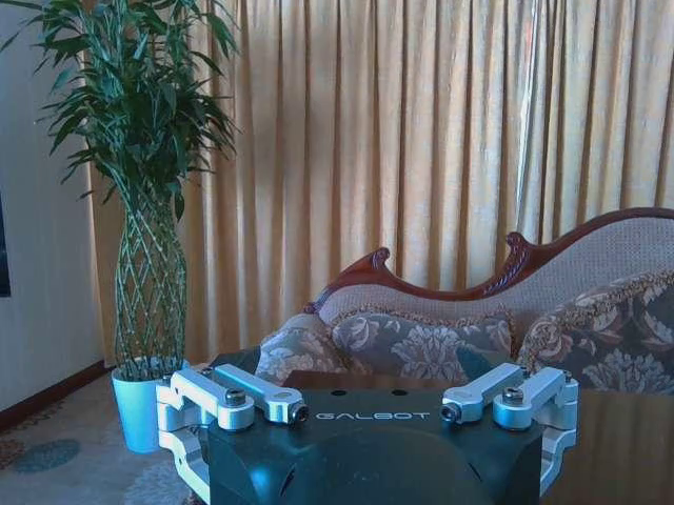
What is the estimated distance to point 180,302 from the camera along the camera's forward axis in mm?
1885

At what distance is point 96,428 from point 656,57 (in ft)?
10.929

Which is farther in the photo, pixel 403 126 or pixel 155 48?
pixel 403 126

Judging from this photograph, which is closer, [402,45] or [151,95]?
[151,95]

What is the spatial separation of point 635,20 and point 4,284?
124.99 inches

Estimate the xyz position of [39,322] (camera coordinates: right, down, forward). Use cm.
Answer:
(-159.1, 34.3, 218.8)

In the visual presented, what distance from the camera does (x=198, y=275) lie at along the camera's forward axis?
98.41 inches

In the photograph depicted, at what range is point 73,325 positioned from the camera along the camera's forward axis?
2.412 meters

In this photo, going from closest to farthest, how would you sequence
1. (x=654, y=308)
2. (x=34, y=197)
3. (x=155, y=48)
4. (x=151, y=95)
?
(x=654, y=308) → (x=151, y=95) → (x=155, y=48) → (x=34, y=197)

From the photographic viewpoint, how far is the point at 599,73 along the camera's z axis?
6.925 ft

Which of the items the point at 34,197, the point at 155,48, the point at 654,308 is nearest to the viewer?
the point at 654,308

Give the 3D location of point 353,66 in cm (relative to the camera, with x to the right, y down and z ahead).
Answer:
(8.0, -104.2, 224.8)

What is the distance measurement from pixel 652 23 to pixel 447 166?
3.949 ft

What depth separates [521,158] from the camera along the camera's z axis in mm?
2173

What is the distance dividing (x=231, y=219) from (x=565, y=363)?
1846 mm

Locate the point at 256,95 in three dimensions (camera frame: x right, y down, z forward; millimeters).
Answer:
(-464, -921, 2333)

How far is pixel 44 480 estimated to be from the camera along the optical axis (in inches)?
64.51

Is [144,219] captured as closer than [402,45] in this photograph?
Yes

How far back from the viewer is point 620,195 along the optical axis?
2166 mm

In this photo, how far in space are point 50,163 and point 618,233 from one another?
9.108 feet

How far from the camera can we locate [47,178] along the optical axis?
221.5cm

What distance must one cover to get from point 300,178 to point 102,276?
1387 millimetres

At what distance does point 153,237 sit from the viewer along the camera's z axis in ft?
5.758
